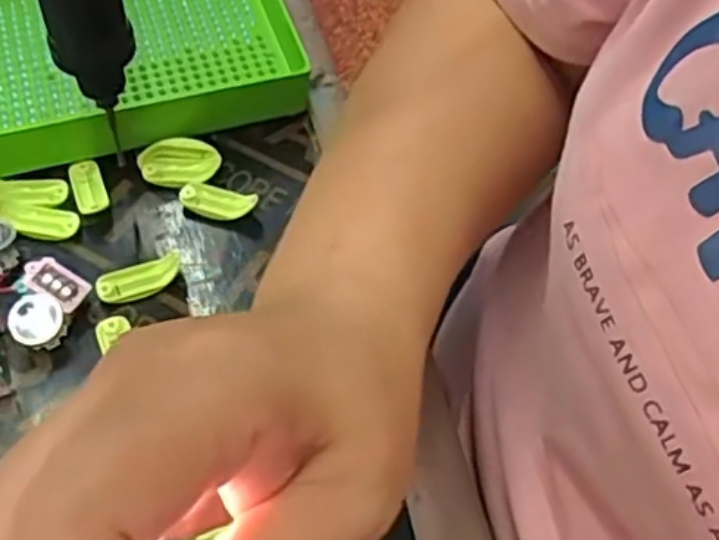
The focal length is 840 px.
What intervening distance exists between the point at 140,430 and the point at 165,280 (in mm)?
249

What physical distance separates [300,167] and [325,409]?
0.925ft

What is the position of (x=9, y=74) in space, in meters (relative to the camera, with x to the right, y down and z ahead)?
(-0.197, -0.110, 0.467)

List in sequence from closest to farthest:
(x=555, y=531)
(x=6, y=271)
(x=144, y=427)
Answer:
(x=144, y=427)
(x=555, y=531)
(x=6, y=271)

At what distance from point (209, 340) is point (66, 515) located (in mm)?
48

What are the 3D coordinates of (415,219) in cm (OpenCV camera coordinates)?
(1.8, -1.7, 28.2)

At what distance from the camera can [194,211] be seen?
435 millimetres

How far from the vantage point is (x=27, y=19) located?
0.49 metres

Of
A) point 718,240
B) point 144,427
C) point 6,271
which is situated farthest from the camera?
point 6,271

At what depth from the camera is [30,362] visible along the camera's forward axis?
386 millimetres

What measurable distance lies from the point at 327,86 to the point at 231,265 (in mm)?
129

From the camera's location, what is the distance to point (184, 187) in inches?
17.17

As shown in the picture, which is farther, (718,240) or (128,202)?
(128,202)

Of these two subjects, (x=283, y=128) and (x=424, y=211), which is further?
(x=283, y=128)

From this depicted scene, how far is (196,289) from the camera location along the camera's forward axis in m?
0.41

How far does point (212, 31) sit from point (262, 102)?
0.07 m

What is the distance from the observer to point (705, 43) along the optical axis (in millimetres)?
229

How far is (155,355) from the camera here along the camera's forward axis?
0.599ft

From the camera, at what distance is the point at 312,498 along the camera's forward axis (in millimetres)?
193

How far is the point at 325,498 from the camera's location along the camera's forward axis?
194 millimetres

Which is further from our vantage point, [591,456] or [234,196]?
[234,196]

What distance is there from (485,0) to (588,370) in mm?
156

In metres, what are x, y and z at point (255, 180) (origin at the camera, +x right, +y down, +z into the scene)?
(-0.056, -0.048, 0.450)
